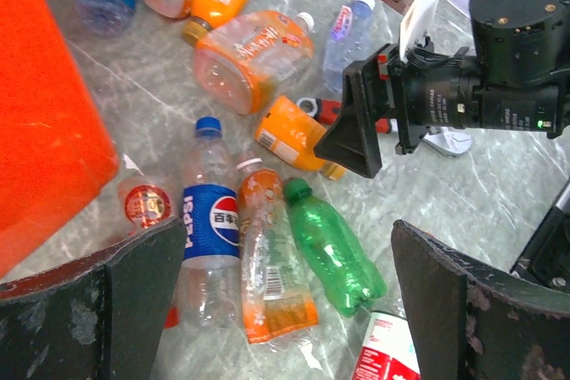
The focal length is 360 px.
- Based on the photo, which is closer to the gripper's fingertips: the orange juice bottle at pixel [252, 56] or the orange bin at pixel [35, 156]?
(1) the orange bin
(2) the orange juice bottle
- 1
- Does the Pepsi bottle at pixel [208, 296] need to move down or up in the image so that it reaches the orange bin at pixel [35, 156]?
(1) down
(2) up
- 2
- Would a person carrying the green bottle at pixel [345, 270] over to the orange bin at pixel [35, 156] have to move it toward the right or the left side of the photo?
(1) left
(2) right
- 1
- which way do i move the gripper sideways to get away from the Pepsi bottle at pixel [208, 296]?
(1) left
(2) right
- 2
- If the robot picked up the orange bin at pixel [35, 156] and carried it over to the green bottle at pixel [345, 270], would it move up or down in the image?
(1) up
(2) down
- 2
